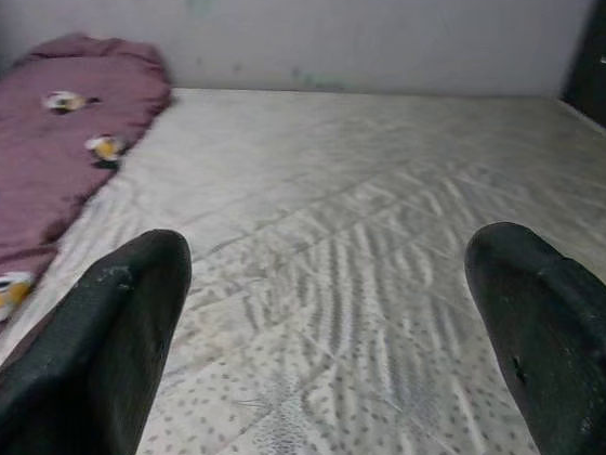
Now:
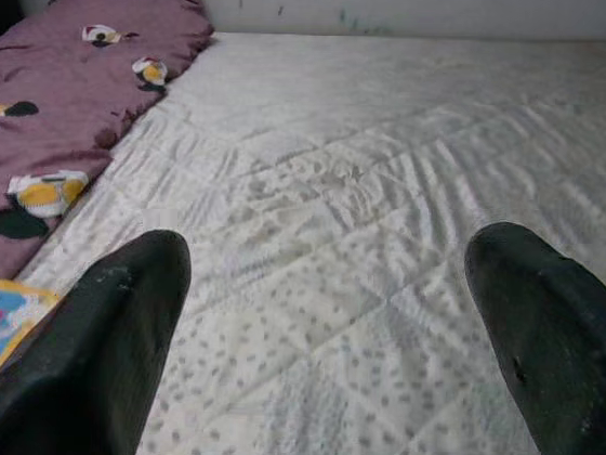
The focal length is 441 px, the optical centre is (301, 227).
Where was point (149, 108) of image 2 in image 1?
[101, 187]
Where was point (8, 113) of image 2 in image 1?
out of view
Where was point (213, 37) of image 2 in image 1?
[172, 95]
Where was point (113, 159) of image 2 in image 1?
[59, 252]
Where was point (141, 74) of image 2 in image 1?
[94, 151]
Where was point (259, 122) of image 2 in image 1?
[199, 204]
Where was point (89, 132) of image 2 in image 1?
[38, 226]
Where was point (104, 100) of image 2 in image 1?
[57, 182]
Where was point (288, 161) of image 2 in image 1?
[219, 251]
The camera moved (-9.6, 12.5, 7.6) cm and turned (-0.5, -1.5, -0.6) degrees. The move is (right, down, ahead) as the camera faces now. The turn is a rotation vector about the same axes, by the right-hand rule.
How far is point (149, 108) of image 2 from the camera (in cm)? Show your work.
Same point in image 1: (101, 187)
Lens distortion: small
Corrected for the turn = (101, 187) rotated by (0.5, 1.5, 0.6) degrees = (115, 182)
Parallax in y = 182 - 108 = 74 px
Pixels from centre = 182 - 227 = -45 px
Depth = (focal length * move down - pixels from centre * move ahead) / parallax = (441 * 12.5 - (-45) * 7.6) / 74 = (5512.5 - (-342)) / 74 = 5854.5 / 74 = 79.1 cm
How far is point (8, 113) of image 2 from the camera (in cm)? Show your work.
Same point in image 1: out of view, so can't triangulate
Depth ≈ 70.7 cm
